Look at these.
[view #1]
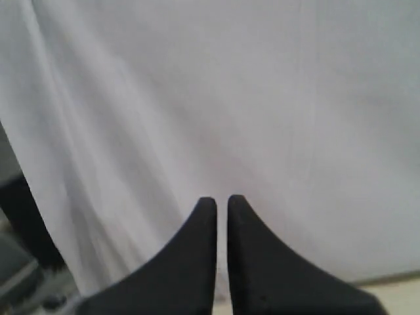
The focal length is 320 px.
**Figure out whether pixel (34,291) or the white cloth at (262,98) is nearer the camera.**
Out of the white cloth at (262,98) and pixel (34,291), closest to the camera is the white cloth at (262,98).

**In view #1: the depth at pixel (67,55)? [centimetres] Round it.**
The depth of pixel (67,55) is 66 cm.

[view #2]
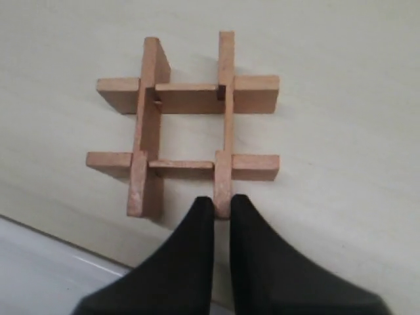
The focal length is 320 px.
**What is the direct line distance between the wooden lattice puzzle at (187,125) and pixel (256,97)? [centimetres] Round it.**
The straight-line distance between the wooden lattice puzzle at (187,125) and pixel (256,97) is 4 cm.

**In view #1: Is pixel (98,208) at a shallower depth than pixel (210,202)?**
no

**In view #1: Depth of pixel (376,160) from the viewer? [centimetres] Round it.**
In camera coordinates, pixel (376,160) has a depth of 53 cm.

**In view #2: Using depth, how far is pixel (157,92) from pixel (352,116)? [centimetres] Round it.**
In the real scene, pixel (157,92) and pixel (352,116) are separated by 9 cm, point to point.

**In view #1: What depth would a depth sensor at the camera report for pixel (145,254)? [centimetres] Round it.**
From where the picture was taken, pixel (145,254) is about 74 cm away.

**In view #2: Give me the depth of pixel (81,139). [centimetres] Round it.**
Measured from the camera, pixel (81,139) is 16 cm away.

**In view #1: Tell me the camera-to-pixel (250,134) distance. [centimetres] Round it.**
The camera is separated from pixel (250,134) by 58 cm.

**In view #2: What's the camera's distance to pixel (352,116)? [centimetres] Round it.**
Pixel (352,116) has a depth from the camera of 15 cm.

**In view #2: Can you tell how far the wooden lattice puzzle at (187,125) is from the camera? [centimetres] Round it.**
From the lens, the wooden lattice puzzle at (187,125) is about 16 cm away.

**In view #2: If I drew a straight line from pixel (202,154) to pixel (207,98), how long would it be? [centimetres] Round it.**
From pixel (202,154) to pixel (207,98) it is 3 cm.

